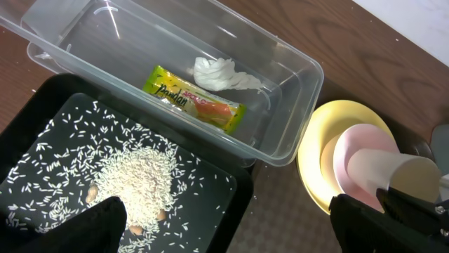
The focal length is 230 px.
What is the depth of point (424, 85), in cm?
44.2
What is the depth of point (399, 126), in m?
0.398
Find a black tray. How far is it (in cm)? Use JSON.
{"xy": [47, 117], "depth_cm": 27.4}
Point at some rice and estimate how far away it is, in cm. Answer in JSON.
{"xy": [137, 183], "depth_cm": 28.5}
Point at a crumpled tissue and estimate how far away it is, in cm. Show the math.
Location: (219, 73)
Opposite edges: (193, 73), (253, 76)
Size in pixels = √((253 − 193)² + (76 − 73)²) = 60 px
True size ≈ 8.5 cm
Depth = focal length × true size ÷ size in pixels = 230 × 8.5 ÷ 60 = 32.6 cm
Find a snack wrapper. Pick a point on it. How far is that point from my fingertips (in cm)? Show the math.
Where the fingertips would meet: pixel (224, 207), depth ≈ 9.5 cm
Snack wrapper: pixel (195, 100), depth ≈ 30.8 cm
Ahead = object depth − fingertip depth = 30.8 − 9.5 = 21.3 cm
Right of the fingertips ≈ -4.1 cm
Down from the fingertips ≈ -7.0 cm
Total distance = √(ahead² + right² + down²) = √(21.3² + (-4.1)² + (-7.0)²) = 22.8 cm
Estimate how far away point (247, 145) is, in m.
0.228
